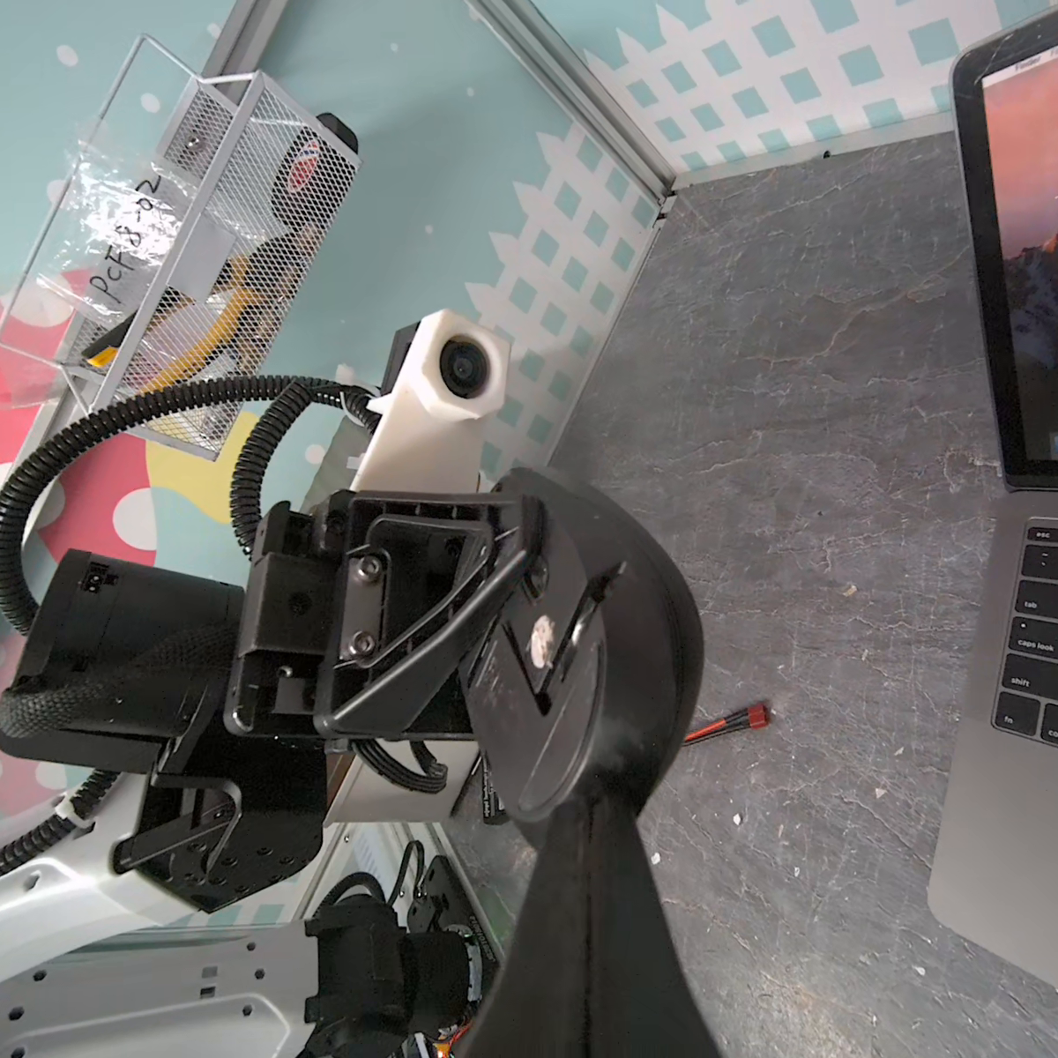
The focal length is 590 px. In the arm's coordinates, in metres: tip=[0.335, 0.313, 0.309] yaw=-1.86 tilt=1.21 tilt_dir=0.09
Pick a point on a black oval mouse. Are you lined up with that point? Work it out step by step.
Black oval mouse: at (580, 643)
Going straight down, the gripper lands at: (1042, 911)
Error right in the picture: about 0.000 m
Error up in the picture: about 0.032 m
Picture right, in the arm's axes = (cos(yaw), sin(yaw)) = (cos(-1.86), sin(-1.86)) = (-0.285, -0.958)
Picture up, in the arm's axes = (-sin(yaw), cos(yaw)) = (0.958, -0.285)
Move = error right * picture right + error up * picture up = 0.000 * (-0.285, -0.958) + 0.032 * (0.958, -0.285) = (0.031, -0.009) m
New position = tip + move = (0.335, 0.313) + (0.031, -0.009) = (0.366, 0.304) m
Length of the move = sqrt(0.031^2 + (-0.009)^2) = 0.032 m
Lined up (within 0.02 m)? 0.032 >= 0.02, so no
